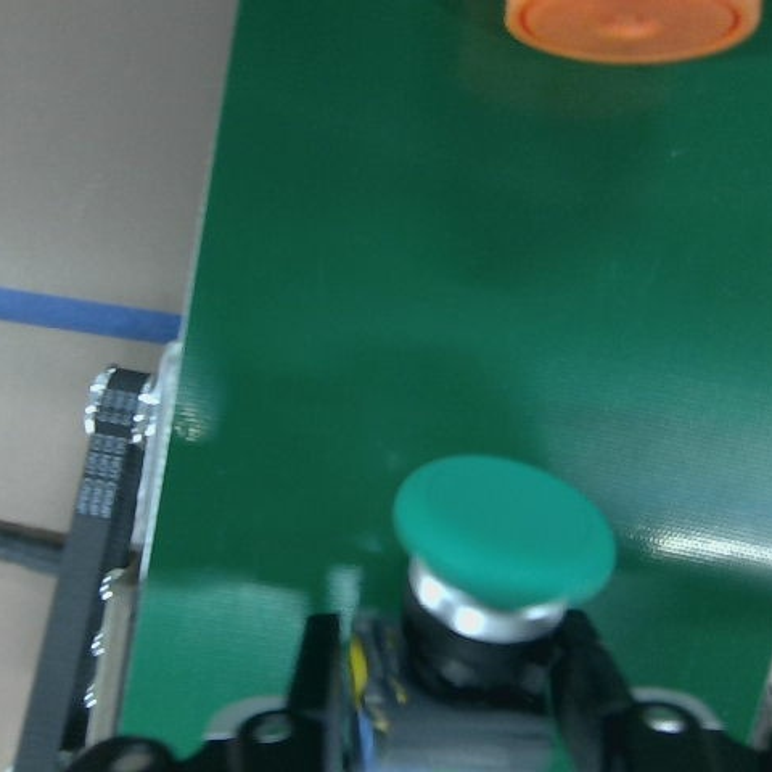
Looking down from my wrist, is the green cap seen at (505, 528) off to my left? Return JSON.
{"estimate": false}

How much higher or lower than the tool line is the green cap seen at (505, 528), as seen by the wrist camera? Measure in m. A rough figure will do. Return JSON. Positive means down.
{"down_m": -0.03}

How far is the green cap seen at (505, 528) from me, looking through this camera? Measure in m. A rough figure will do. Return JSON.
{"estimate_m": 0.14}

